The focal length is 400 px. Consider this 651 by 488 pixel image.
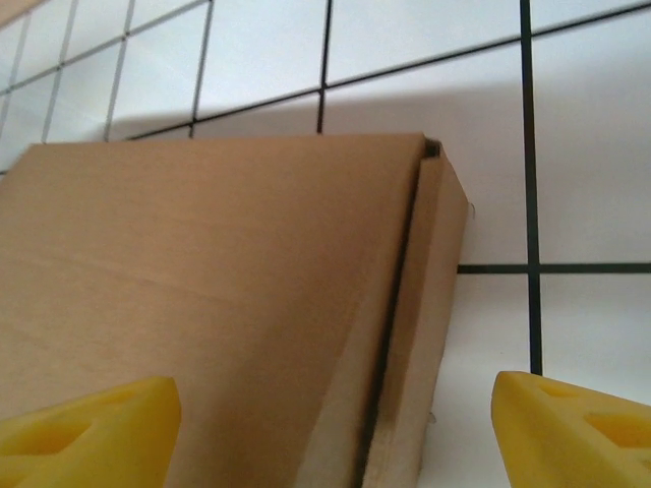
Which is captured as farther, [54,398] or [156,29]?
[156,29]

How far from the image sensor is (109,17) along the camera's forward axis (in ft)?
1.167

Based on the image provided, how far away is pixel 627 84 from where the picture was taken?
14.8cm

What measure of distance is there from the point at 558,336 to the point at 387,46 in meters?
0.157

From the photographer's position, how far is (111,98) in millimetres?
325

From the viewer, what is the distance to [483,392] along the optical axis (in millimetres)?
150

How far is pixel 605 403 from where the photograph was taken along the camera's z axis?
0.072m

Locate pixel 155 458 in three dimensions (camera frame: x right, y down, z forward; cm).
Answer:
(-3.5, 4.4, 8.3)

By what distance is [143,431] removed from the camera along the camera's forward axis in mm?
78

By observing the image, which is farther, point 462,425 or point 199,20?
point 199,20

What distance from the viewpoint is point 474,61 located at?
0.179 meters

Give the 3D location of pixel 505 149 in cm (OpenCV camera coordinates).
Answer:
(7.4, -4.0, 16.4)

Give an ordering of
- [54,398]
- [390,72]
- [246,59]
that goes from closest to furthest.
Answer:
[54,398], [390,72], [246,59]

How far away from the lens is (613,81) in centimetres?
15.0

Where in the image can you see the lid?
(224, 295)

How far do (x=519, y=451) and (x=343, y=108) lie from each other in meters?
0.174

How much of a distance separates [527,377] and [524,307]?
7.3 cm

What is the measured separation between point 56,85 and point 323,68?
30.7 cm
